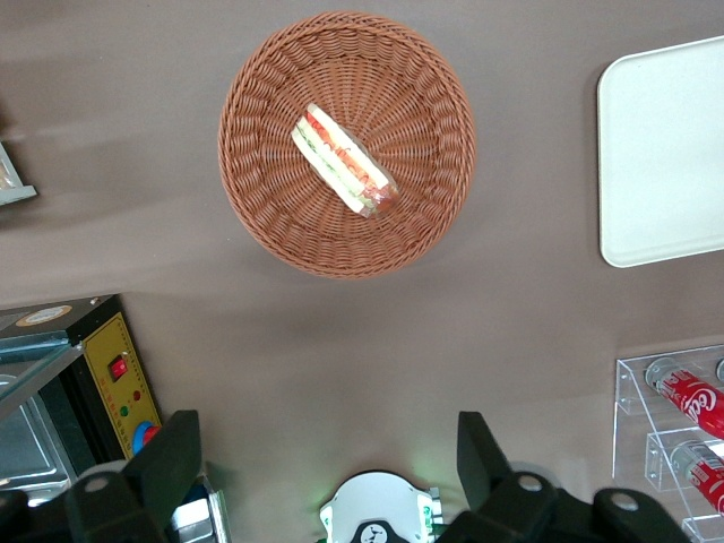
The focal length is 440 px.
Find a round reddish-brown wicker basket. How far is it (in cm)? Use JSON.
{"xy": [266, 216], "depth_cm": 53.8}
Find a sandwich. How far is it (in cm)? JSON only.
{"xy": [343, 161], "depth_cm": 45.7}
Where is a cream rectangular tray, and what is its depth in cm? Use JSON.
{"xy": [668, 147], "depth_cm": 55.1}
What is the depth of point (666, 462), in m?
0.70
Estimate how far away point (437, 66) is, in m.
0.46
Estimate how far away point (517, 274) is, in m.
0.60
